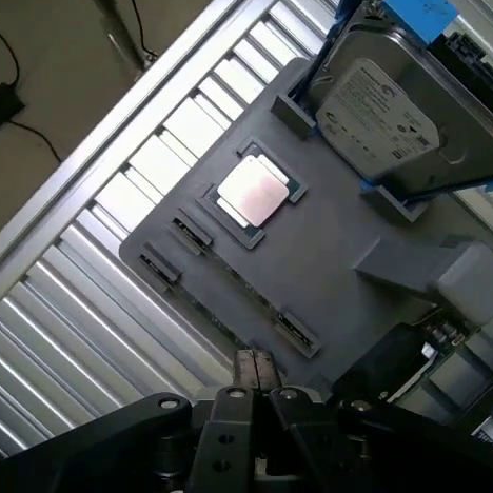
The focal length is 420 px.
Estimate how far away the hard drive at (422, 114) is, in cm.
20.1
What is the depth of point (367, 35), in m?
0.180
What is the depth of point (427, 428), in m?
0.091
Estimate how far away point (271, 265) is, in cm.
31.8
